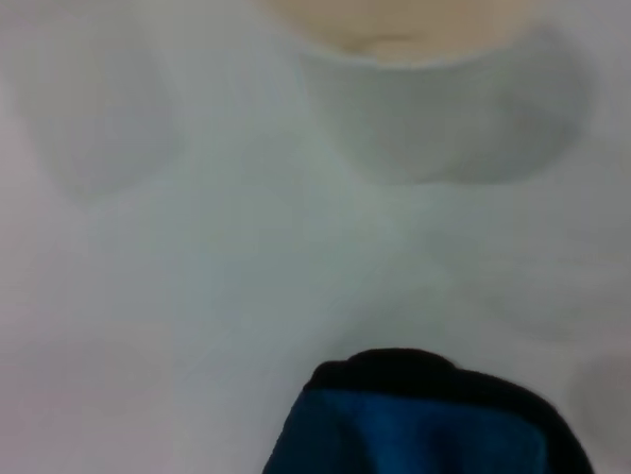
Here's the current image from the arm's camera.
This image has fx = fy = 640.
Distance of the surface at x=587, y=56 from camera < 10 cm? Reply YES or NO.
NO

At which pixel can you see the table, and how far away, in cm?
x=182, y=300, 19.6 cm

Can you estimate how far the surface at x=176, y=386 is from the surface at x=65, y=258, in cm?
5.5

